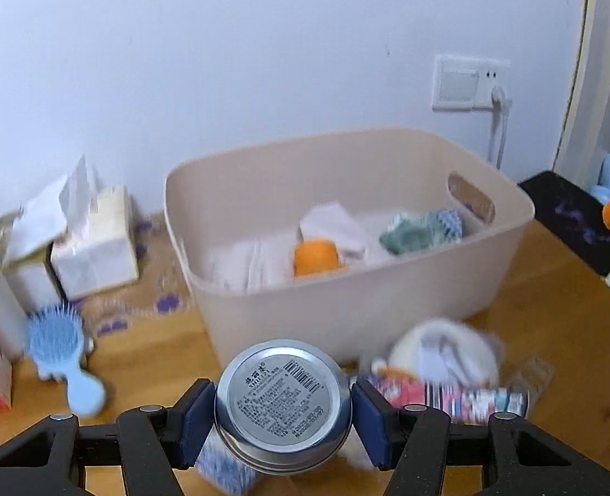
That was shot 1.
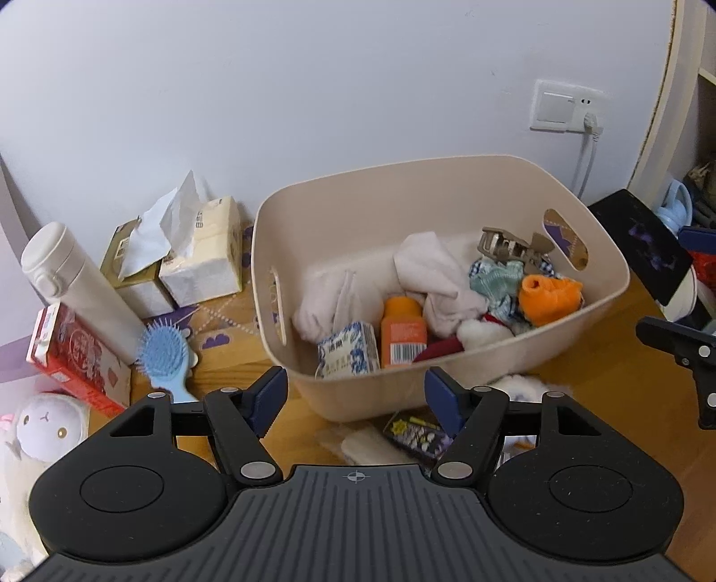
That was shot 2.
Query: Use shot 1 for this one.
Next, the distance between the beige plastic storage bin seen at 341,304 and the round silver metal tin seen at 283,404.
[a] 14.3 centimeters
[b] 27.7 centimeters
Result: [a] 14.3 centimeters
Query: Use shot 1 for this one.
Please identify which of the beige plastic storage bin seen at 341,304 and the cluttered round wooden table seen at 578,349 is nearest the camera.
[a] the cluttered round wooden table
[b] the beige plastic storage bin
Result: [b] the beige plastic storage bin
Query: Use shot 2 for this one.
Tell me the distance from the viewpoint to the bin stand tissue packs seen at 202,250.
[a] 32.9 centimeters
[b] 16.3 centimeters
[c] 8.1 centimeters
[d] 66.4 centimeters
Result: [a] 32.9 centimeters
